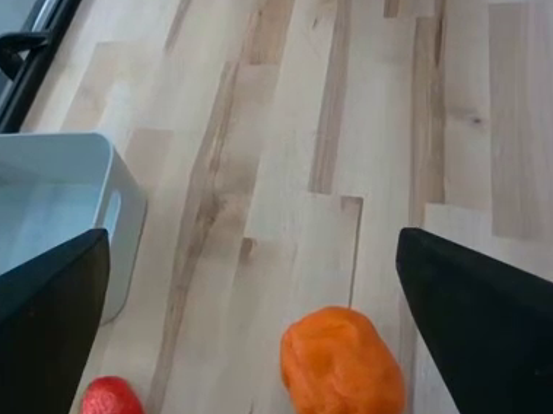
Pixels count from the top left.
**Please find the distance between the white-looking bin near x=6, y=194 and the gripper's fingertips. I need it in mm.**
414 millimeters

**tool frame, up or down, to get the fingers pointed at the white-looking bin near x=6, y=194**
down

